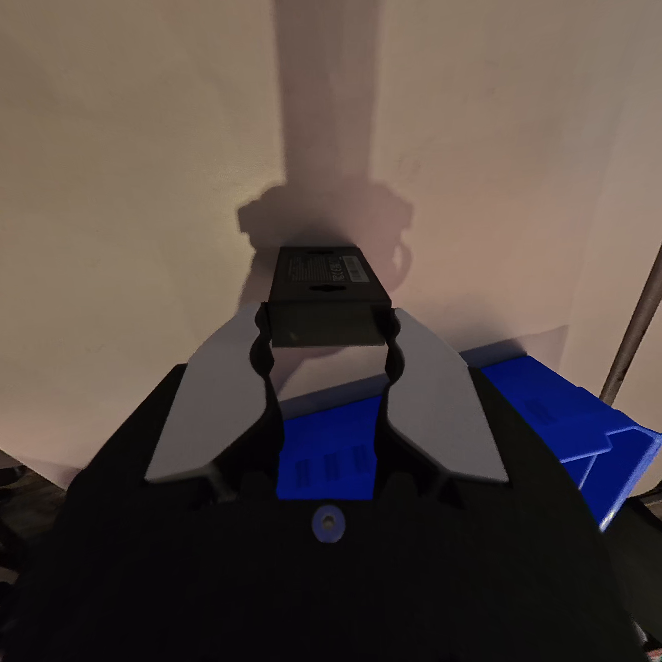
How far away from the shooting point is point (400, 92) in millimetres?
147

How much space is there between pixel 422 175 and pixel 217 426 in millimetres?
177

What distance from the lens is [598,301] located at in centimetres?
24.1

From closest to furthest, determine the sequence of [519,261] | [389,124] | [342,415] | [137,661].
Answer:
[137,661] < [389,124] < [519,261] < [342,415]

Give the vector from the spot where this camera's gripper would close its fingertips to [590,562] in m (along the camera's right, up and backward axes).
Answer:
(0.045, -0.050, 0.095)

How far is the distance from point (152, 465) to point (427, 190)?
0.192 meters

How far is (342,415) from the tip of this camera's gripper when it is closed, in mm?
145

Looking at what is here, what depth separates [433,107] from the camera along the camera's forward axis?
0.501ft

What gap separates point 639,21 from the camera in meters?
0.144

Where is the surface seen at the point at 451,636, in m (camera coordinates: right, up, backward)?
(0.016, -0.041, -0.038)

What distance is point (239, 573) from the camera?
4.3 centimetres

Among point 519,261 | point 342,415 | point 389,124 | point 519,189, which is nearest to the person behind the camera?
point 389,124

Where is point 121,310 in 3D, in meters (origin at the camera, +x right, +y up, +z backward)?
(-0.144, 0.014, -0.191)

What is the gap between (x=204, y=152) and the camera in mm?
150

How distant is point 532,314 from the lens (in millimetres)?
240

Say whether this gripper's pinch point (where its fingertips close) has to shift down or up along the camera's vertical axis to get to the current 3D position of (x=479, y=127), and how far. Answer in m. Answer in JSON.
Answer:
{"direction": "up", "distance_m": 0.107}

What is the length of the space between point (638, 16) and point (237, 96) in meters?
0.210

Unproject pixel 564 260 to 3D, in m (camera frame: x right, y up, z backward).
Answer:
(0.181, 0.054, -0.215)

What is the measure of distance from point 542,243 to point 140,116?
0.263 metres

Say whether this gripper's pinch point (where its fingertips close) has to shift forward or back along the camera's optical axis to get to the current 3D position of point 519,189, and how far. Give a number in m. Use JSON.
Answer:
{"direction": "forward", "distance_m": 0.039}

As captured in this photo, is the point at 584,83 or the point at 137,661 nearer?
the point at 137,661

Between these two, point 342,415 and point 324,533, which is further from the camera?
point 342,415

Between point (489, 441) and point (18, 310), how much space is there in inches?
10.68

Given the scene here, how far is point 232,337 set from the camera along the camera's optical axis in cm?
10.1

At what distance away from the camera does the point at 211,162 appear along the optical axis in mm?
153

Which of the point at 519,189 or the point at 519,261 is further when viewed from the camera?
the point at 519,261

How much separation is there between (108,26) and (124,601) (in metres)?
0.203
